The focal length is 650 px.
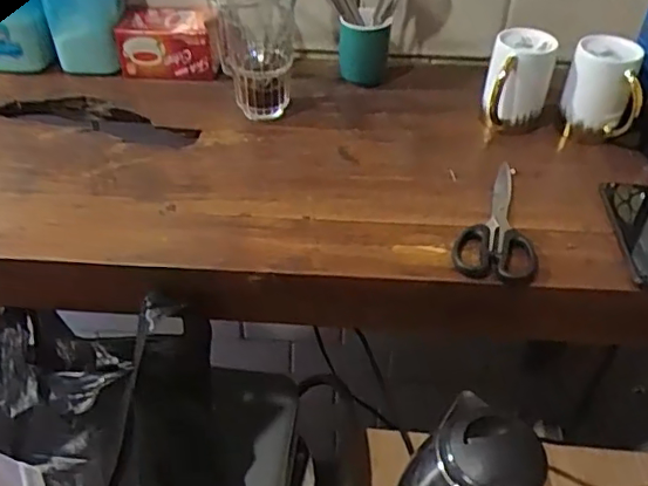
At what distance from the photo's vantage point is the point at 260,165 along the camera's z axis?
2.312 ft

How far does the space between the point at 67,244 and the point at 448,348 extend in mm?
863

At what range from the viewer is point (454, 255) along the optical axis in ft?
1.988

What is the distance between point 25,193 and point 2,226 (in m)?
0.054

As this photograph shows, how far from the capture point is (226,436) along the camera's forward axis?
67.4 cm

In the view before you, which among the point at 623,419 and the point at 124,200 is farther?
the point at 623,419

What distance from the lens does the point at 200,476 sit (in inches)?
23.93

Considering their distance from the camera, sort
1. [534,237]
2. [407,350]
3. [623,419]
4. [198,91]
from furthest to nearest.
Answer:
[407,350], [623,419], [198,91], [534,237]

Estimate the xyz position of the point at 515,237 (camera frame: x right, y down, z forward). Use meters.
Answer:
(0.178, -0.005, 0.613)

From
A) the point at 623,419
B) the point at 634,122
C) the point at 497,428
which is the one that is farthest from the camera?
the point at 623,419

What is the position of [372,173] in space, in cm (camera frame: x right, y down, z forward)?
(5.1, -7.3, 69.7)

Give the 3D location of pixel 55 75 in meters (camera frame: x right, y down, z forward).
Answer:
(-0.326, -0.204, 0.793)

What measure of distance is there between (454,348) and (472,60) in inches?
23.69

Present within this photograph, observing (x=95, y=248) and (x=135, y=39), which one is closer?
(x=95, y=248)

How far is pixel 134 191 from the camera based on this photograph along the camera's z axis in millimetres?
660

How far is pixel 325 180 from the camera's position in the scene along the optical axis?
26.90 inches

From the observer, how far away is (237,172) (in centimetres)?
69.1

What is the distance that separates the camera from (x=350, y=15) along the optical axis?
0.812 metres

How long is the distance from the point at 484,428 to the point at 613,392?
622 millimetres

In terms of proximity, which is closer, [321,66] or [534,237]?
[534,237]

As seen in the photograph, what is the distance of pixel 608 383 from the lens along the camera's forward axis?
1080 mm

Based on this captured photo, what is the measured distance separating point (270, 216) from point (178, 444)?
0.229 metres

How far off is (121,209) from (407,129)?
335mm
